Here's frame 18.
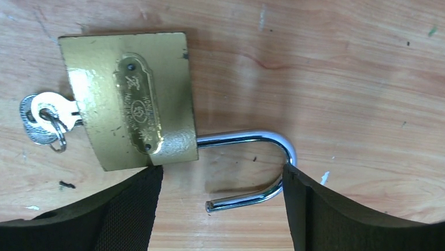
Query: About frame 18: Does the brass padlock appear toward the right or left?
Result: left
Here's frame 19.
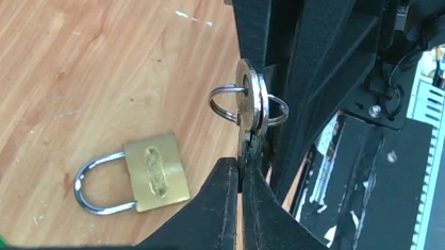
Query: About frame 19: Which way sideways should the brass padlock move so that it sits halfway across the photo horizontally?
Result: right
